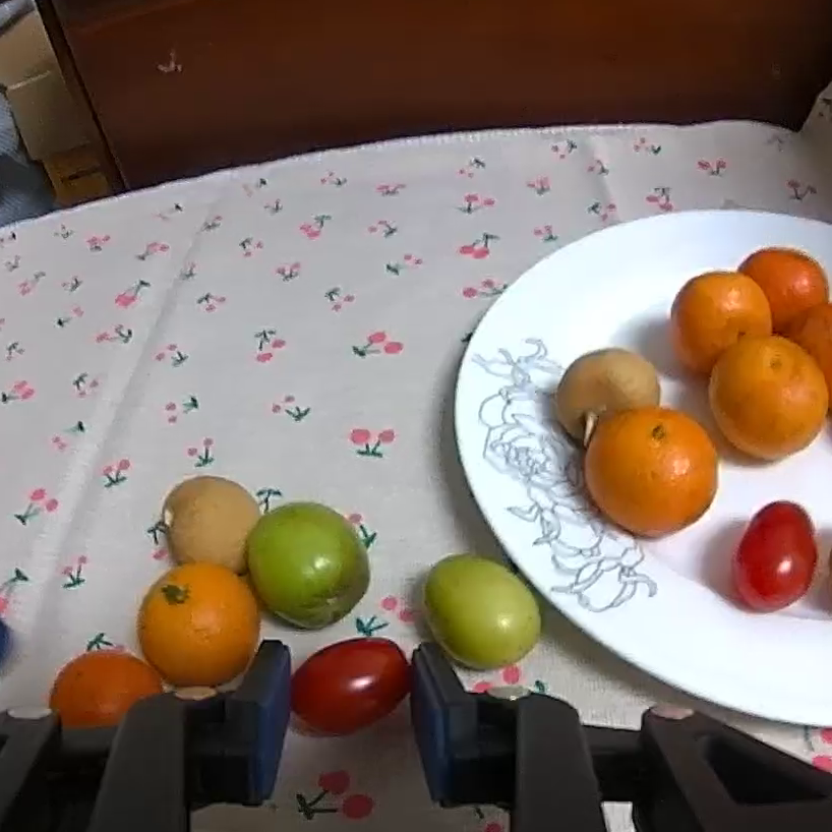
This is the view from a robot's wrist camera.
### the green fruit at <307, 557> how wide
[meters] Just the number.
0.028

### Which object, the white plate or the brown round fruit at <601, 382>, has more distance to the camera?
brown round fruit

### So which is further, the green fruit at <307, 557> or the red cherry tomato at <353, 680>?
green fruit

